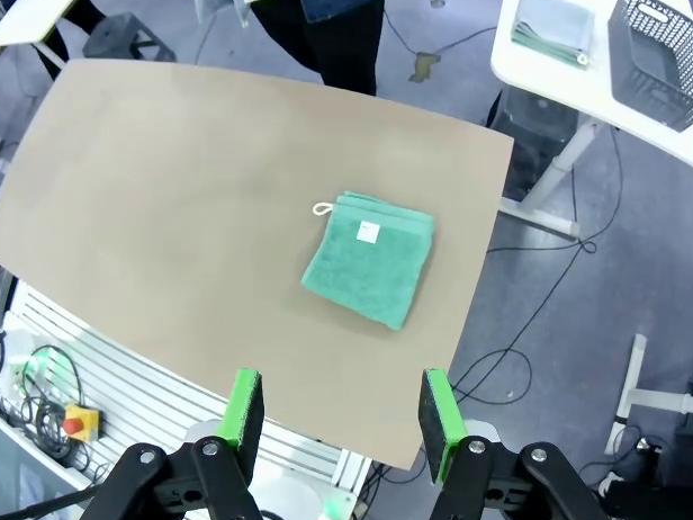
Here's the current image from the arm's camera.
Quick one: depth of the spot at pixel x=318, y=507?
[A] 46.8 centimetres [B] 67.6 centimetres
B
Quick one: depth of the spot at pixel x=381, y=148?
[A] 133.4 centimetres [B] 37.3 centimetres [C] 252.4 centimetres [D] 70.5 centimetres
D
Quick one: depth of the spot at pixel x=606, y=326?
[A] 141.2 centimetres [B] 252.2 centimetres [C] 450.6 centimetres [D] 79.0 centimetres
A
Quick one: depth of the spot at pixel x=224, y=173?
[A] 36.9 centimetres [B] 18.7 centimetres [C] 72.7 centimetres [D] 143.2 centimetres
C
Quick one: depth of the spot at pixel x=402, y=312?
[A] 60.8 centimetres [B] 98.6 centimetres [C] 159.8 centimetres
A
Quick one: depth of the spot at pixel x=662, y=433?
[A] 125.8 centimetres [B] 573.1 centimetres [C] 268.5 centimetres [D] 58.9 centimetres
A
